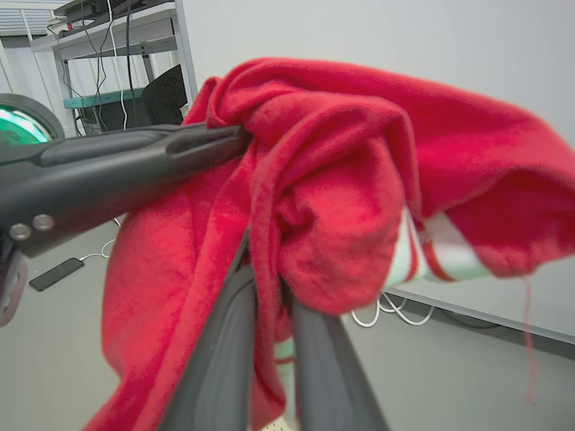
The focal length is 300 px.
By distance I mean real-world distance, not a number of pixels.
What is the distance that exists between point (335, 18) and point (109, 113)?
1.350 meters

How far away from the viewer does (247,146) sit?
0.107 metres

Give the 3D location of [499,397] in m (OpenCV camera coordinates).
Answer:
(0.408, 0.351, 0.558)

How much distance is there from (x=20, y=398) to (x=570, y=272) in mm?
1148

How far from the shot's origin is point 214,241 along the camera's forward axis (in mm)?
92

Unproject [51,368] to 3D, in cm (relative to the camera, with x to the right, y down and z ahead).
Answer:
(-56.7, 36.9, 66.3)

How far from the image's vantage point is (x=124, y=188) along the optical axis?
3.44 inches

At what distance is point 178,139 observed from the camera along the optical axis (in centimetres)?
9.6

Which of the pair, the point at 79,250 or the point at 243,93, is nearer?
the point at 243,93

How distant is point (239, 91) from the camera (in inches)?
3.93

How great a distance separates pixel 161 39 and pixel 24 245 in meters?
1.190

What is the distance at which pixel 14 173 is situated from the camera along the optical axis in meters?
0.078

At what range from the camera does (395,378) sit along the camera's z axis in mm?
610

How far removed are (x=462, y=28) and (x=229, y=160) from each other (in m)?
0.530

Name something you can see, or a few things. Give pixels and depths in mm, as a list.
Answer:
- phone (57, 273): 1004 mm

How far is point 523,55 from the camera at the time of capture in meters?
0.433

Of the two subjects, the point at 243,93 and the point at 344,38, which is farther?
the point at 344,38
